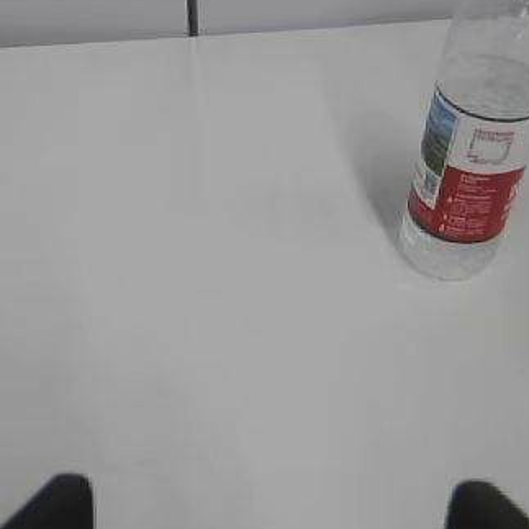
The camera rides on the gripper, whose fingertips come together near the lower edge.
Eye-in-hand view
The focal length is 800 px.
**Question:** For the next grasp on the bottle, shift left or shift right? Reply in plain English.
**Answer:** My answer: right.

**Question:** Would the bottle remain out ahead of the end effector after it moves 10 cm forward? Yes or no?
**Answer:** yes

